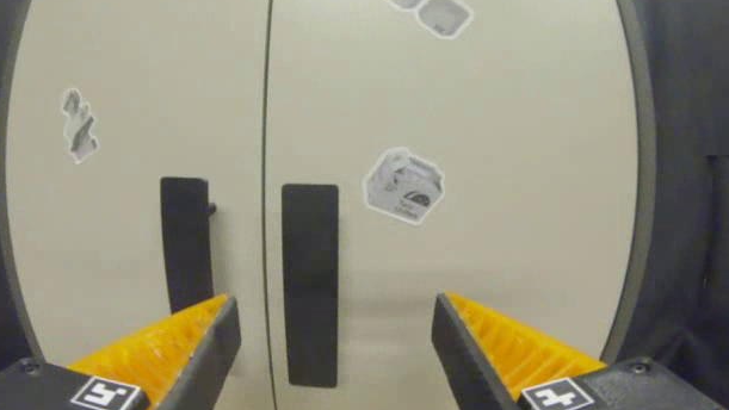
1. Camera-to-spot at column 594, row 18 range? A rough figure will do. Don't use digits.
two hundred four millimetres
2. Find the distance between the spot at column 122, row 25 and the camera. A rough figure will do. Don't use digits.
two hundred nine millimetres
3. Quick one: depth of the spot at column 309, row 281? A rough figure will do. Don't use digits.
two hundred three millimetres
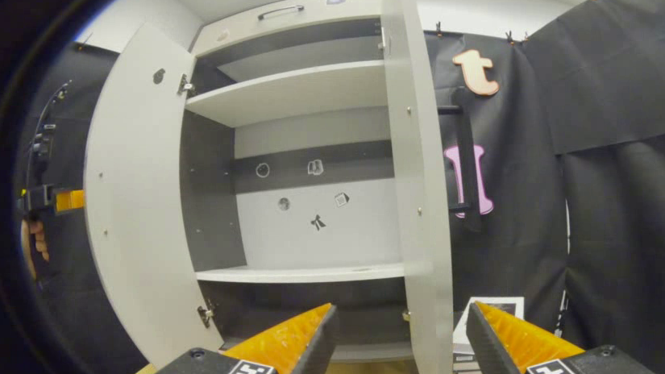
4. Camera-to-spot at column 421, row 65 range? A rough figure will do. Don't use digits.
one hundred eighty millimetres
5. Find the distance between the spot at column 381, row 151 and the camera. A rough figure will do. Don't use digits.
seven hundred eighteen millimetres
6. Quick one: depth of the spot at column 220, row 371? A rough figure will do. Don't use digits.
sixty-five millimetres
